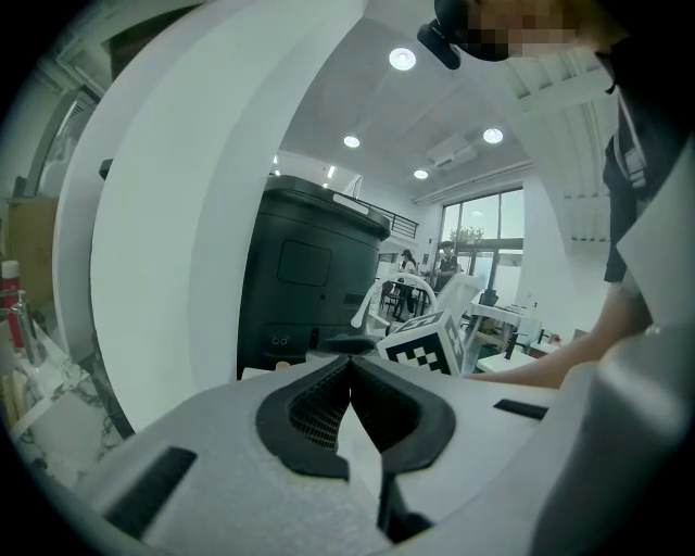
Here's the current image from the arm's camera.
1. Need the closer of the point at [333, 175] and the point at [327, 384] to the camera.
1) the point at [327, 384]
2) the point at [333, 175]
1)
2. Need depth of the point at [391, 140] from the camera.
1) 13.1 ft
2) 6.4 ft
1)
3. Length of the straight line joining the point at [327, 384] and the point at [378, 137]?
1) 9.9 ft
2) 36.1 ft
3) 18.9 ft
3)
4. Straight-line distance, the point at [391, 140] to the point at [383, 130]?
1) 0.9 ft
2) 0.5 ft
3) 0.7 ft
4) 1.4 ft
4)
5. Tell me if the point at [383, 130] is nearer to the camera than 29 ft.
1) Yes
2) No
1)
